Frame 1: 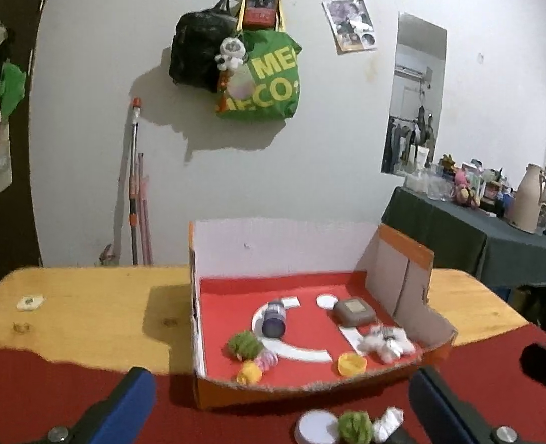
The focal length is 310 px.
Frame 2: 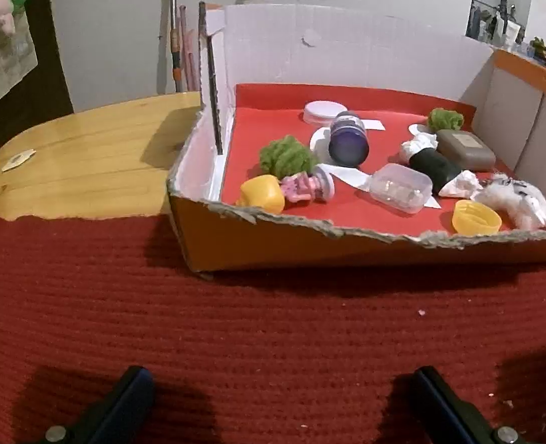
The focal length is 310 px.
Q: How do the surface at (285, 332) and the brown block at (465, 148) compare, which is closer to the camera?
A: surface at (285, 332)
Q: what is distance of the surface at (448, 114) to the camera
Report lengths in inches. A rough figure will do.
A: 10
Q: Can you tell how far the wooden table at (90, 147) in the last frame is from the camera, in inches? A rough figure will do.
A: 11
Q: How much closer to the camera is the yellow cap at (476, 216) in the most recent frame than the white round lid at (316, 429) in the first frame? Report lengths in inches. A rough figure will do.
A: 2
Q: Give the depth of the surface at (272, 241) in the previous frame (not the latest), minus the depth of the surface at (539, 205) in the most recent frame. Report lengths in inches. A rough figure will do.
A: 11
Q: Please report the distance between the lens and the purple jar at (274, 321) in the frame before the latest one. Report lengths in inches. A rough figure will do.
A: 13
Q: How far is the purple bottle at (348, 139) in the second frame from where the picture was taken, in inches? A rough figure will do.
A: 8
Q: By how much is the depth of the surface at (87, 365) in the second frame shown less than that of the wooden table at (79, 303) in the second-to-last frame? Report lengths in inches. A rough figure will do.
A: 11
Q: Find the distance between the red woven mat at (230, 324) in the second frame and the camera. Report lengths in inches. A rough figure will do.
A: 5
